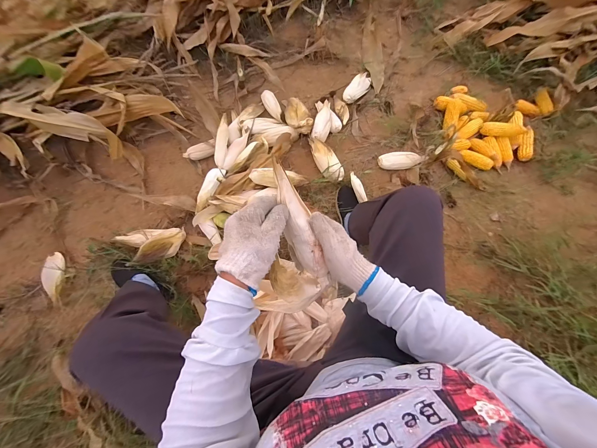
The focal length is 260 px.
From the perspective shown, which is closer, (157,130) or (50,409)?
(50,409)

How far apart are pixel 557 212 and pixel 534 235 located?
180 mm

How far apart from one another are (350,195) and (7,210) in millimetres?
1281

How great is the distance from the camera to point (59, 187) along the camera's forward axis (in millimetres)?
1004

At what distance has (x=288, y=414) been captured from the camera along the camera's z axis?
0.946 ft

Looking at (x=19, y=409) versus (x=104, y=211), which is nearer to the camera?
(x=19, y=409)

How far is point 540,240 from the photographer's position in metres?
0.876

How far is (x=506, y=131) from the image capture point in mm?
1084

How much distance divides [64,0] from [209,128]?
0.744 metres

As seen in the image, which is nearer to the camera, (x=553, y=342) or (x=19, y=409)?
(x=19, y=409)

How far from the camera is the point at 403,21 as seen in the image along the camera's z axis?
1.384 metres

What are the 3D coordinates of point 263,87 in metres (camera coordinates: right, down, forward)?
(-0.166, -0.654, 1.243)

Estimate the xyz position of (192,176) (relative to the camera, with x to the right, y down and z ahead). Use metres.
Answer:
(-0.424, -0.189, 1.035)

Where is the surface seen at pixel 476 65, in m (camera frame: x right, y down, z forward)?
(0.851, -0.759, 1.242)

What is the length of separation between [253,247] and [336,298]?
0.540m

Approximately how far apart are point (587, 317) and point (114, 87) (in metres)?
1.773

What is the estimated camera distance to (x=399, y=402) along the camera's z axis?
26.5 cm

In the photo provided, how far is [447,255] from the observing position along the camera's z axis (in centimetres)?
95.9

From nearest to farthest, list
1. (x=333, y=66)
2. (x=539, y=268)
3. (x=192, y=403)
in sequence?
1. (x=192, y=403)
2. (x=539, y=268)
3. (x=333, y=66)

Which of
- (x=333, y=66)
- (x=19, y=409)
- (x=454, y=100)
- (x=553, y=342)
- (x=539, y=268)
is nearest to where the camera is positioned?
(x=19, y=409)

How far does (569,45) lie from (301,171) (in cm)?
140.2

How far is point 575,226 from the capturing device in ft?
3.109

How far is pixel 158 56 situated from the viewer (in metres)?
1.135
